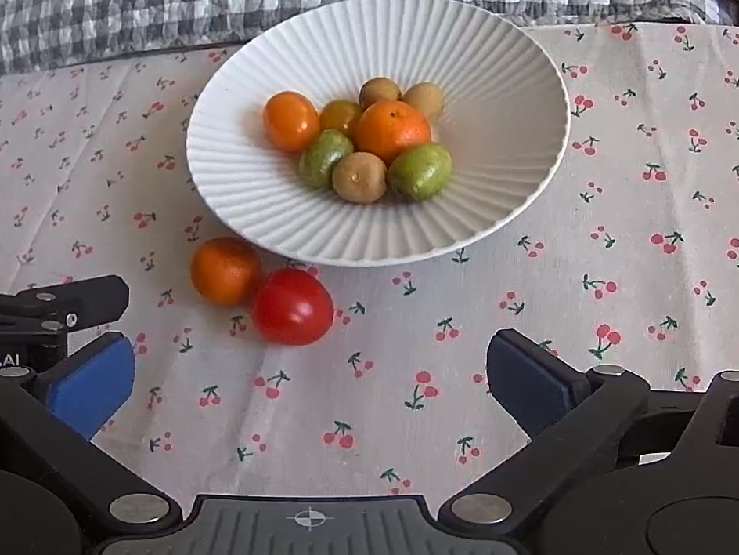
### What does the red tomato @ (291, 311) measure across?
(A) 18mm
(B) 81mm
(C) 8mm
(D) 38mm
D

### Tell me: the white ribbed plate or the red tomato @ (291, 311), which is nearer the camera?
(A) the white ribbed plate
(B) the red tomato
B

